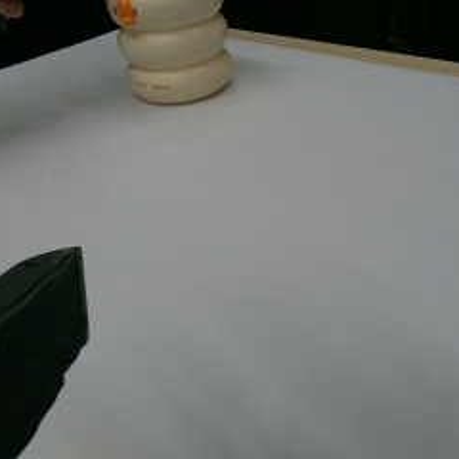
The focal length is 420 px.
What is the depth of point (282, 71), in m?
0.428
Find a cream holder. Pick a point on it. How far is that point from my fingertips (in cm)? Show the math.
Where the fingertips would meet: pixel (279, 253), depth ≈ 11.2 cm
Cream holder: pixel (171, 37), depth ≈ 34.7 cm
Ahead = object depth - fingertip depth = 34.7 - 11.2 = 23.5 cm
Right of the fingertips ≈ -7.2 cm
Down from the fingertips ≈ -16.7 cm
Distance = sqrt(ahead^2 + right^2 + down^2) = sqrt(23.5^2 + (-7.2)^2 + (-16.7)^2) = 29.7 cm
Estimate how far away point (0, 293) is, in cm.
7.1
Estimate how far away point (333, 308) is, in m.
0.192
